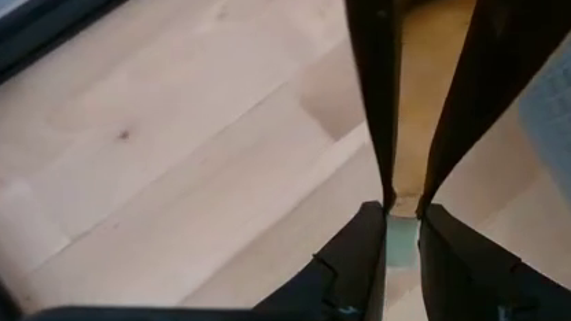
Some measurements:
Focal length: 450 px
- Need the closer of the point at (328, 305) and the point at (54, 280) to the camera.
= point at (328, 305)
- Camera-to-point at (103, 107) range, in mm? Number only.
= 280
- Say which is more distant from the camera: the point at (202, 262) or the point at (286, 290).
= point at (202, 262)
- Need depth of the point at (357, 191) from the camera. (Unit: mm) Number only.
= 264
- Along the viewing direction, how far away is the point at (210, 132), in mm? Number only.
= 274
